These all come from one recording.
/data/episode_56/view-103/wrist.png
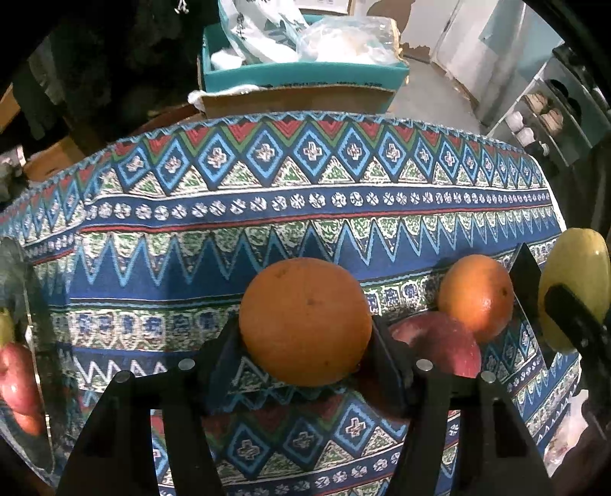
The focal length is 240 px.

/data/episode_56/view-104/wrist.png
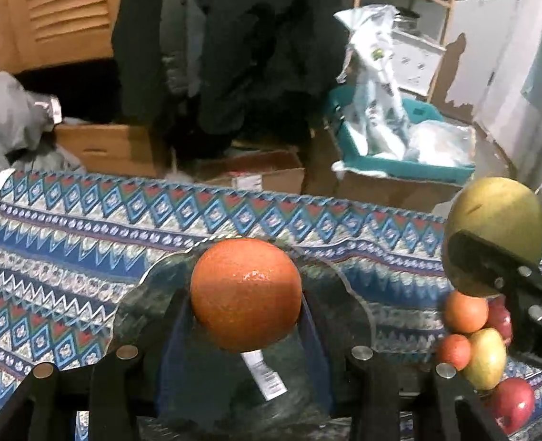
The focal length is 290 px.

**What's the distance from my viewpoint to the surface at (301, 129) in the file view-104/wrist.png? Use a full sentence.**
The surface at (301, 129) in the file view-104/wrist.png lies at roughly 78.9cm from the camera.

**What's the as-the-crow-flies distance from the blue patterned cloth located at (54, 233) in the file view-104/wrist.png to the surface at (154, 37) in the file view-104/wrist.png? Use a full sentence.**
The 3D distance between the blue patterned cloth located at (54, 233) in the file view-104/wrist.png and the surface at (154, 37) in the file view-104/wrist.png comes to 40.0cm.

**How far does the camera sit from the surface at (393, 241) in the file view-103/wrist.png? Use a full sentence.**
The distance between the camera and the surface at (393, 241) in the file view-103/wrist.png comes out to 17.2cm.

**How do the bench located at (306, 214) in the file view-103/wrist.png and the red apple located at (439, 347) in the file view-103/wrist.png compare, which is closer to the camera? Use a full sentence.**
Comparing the bench located at (306, 214) in the file view-103/wrist.png with the red apple located at (439, 347) in the file view-103/wrist.png, the nearer to the camera is the red apple.

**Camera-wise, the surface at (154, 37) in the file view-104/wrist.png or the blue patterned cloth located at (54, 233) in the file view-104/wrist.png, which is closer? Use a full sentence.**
For the surface at (154, 37) in the file view-104/wrist.png versus the blue patterned cloth located at (54, 233) in the file view-104/wrist.png, closer to the camera is the blue patterned cloth located at (54, 233) in the file view-104/wrist.png.

